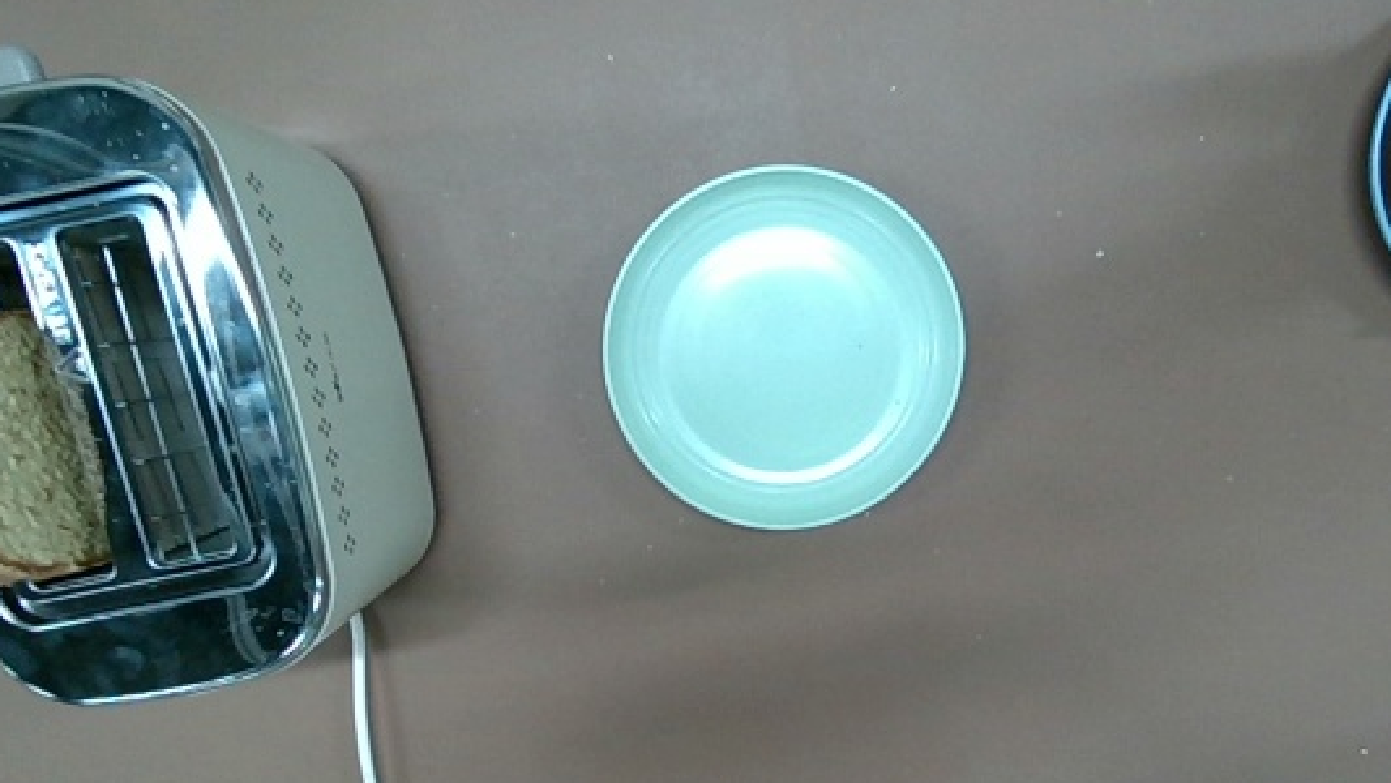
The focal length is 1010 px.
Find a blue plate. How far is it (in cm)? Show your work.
Location: (781, 324)
Endpoints: (604, 348), (964, 348)
Span in the image = 964 − 604 = 360 px
Physical span ≈ 19.9 cm
Distance from the camera = focal length × physical span / span in the image = 1010 × 19.9 / 360 = 55.8 cm
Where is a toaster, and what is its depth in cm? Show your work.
Location: (189, 254)
Endpoints: (69, 79), (248, 677)
Span in the image = √((248 − 69)² + (677 − 79)²) = 624 px
Physical span ≈ 24.3 cm
Distance from the camera = focal length × physical span / span in the image = 1010 × 24.3 / 624 = 39.3 cm
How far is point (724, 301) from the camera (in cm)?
56.8
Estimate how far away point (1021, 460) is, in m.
0.591
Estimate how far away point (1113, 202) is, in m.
0.566
